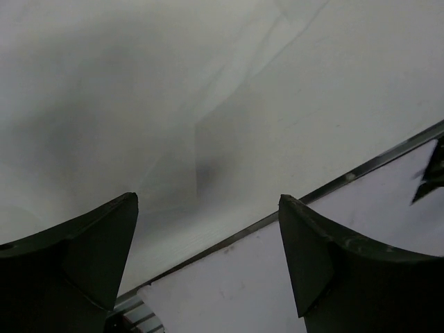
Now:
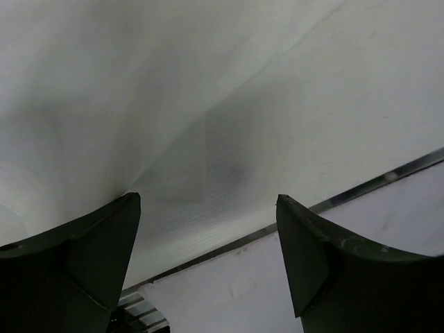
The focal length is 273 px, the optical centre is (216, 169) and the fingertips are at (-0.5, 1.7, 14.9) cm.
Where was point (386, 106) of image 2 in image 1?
[338, 116]
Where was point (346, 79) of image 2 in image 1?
[303, 95]
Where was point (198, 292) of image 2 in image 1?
[191, 293]
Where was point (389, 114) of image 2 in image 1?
[341, 122]
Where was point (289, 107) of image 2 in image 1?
[260, 120]
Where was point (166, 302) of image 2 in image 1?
[162, 305]
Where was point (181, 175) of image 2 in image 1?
[174, 179]
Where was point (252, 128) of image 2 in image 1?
[231, 139]
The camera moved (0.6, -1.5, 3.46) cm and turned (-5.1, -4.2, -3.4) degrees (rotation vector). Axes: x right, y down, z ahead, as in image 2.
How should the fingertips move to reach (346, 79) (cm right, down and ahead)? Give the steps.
Same point in image 1: (303, 95)
Lens distortion: small, but the parallax is too slight for a reliable depth
Depth by eye ≈ 16.1 cm
Right of the camera = (x − centre x) × depth ÷ focal length = (346 − 216) × 16.1 ÷ 273 = 7.7 cm
Down from the camera = (y − centre y) × depth ÷ focal length = (79 − 169) × 16.1 ÷ 273 = -5.3 cm
Offset = (right, down, depth) − fingertips = (7.7, -5.3, 16.1) − (-0.5, 1.7, 14.9) = (8.2, -7.0, 1.2) cm
Between the fingers? no
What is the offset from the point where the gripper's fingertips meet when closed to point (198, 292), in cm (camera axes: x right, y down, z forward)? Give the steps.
Same point in image 1: (191, 293)
Lens distortion: small
With the camera's turn undone = (191, 293) rotated by (5.1, 4.2, 3.4) degrees = (205, 263)
Disparity in y = 263 − 292 = -29 px
Pixels from centre = 263 − 169 = 94 px
Depth = (focal length × move down − pixels from centre × move ahead) ÷ disparity = (273 × (-1.5) − 94 × 3.46) ÷ (-29) = (-409.5 − 325.24) ÷ (-29) = -734.74 ÷ (-29) = 25.3 cm
Right of the camera = (x − centre x) × depth ÷ focal length = (198 − 216) × 25.3 ÷ 273 = -1.7 cm
Down from the camera = (y − centre y) × depth ÷ focal length = (292 − 169) × 25.3 ÷ 273 = 11.4 cm
Offset = (right, down, depth) − fingertips = (-1.7, 11.4, 25.3) − (-0.5, 1.7, 14.9) = (-1.2, 9.7, 10.4) cm
Between the fingers? no
